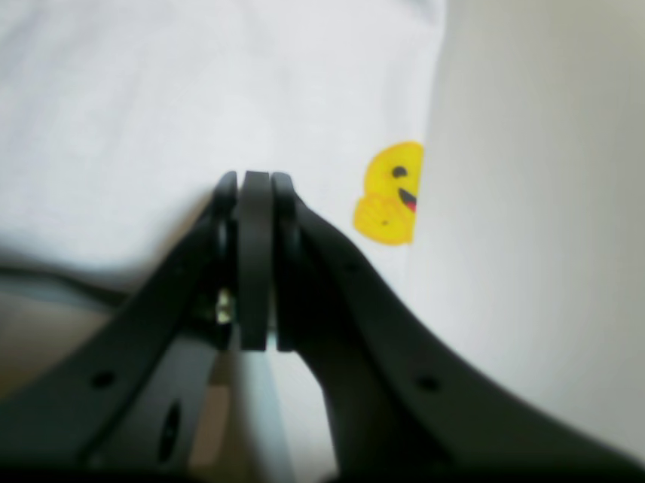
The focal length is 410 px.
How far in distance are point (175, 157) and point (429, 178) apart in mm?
99

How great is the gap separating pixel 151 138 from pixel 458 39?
5.62 inches

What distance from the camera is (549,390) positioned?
16.0cm

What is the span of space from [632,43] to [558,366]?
0.525 feet

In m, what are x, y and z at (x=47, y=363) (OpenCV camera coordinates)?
(-0.090, 0.040, 0.124)

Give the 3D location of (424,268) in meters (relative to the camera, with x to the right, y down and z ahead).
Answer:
(0.037, 0.010, 0.162)

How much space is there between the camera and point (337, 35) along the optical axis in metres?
0.166

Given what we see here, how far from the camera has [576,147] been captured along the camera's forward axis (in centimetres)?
19.1

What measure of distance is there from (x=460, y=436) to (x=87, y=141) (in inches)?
5.49

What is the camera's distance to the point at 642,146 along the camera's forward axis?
19.8cm

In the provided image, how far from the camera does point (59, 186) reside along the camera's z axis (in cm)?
12.6

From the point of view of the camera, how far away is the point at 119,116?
0.453 feet

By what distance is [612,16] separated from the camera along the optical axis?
0.217 meters

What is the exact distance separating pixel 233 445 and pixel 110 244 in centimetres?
7.7

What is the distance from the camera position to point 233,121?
5.92 inches

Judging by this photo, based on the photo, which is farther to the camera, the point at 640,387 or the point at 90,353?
the point at 640,387

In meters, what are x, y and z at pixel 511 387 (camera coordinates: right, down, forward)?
(0.066, 0.052, 0.158)

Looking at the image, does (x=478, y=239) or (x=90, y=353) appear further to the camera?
(x=478, y=239)

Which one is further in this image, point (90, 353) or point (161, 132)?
point (161, 132)

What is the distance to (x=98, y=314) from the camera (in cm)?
13.1

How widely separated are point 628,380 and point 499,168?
9.1 cm
